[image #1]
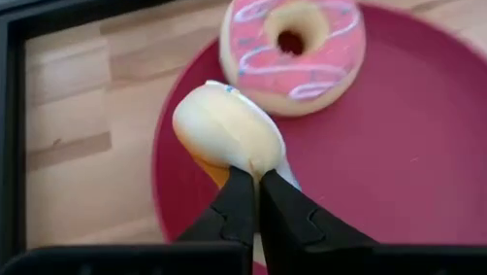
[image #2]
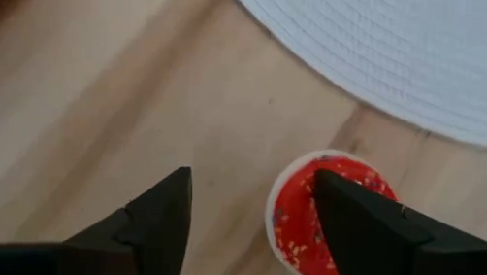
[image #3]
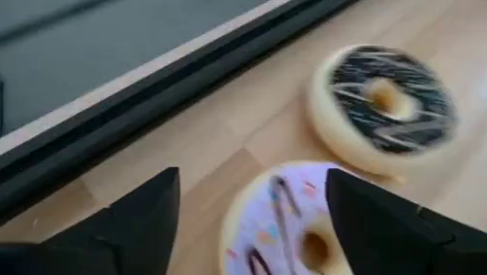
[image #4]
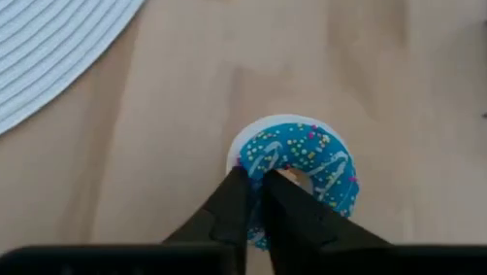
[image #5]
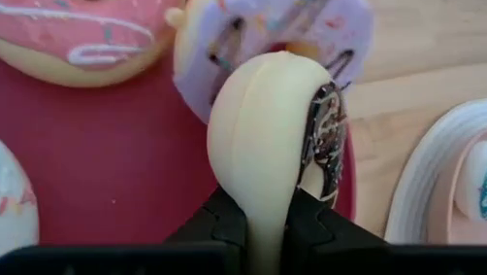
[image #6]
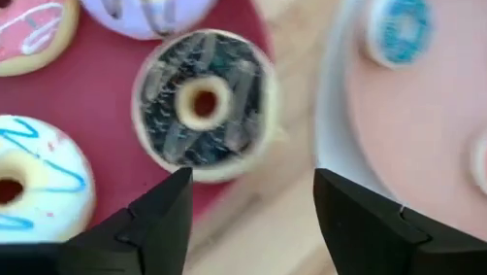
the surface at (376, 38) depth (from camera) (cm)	18.7
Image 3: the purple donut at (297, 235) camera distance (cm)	12.3
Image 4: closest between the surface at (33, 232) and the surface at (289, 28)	surface at (33, 232)
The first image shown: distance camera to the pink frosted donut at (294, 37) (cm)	18.2
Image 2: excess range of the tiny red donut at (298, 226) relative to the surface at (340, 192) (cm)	2.3
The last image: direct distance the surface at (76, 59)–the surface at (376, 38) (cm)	17.8
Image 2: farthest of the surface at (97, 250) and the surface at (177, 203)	surface at (177, 203)
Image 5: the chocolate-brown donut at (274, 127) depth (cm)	7.7
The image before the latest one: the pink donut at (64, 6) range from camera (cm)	10.6
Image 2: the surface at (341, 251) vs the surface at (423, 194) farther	surface at (423, 194)
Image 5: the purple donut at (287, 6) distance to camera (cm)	11.0
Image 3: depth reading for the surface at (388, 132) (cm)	15.7
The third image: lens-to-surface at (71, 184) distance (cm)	14.0
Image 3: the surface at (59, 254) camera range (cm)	4.3
